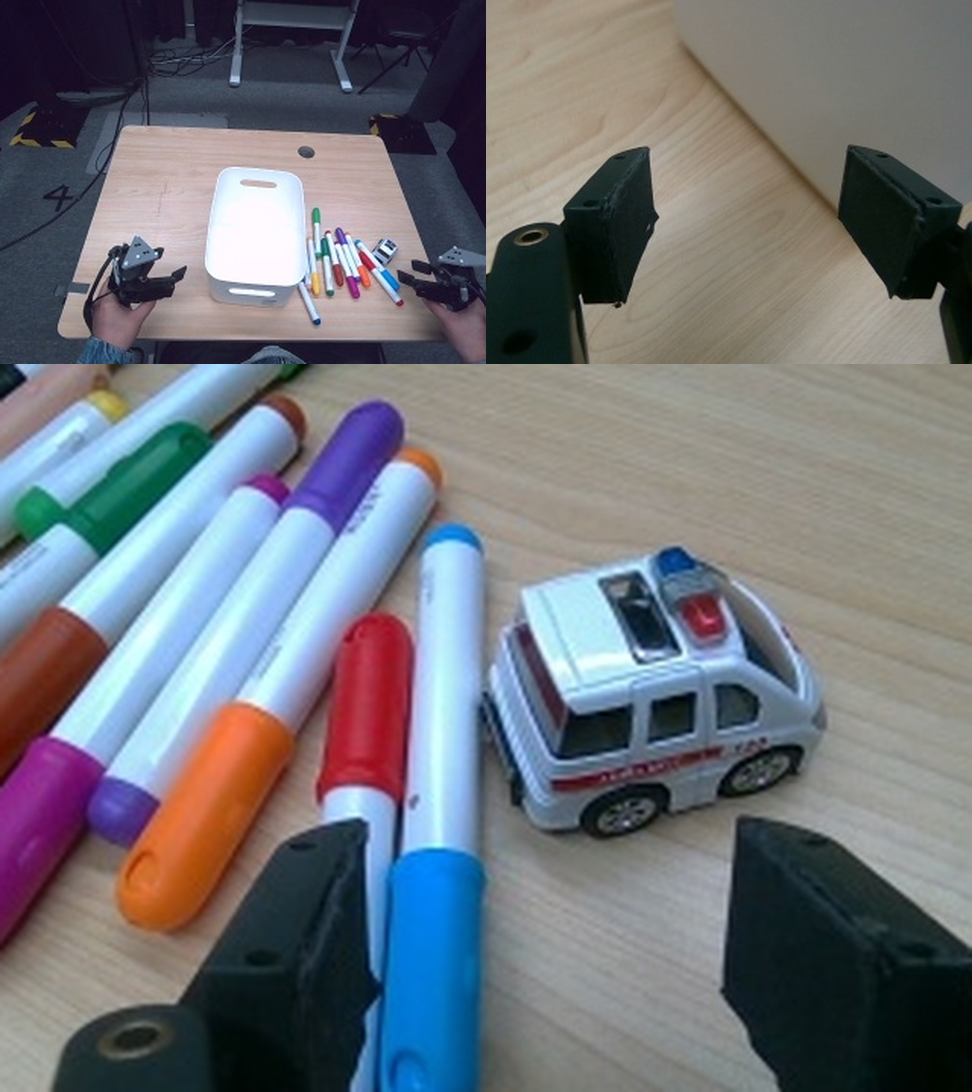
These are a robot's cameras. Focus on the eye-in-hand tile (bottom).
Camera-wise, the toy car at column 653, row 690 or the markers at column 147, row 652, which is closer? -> The toy car, by the look of it.
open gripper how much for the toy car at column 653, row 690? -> I'd put it at 0.061 m.
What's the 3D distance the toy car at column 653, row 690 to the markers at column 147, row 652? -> They're about 0.111 m apart.
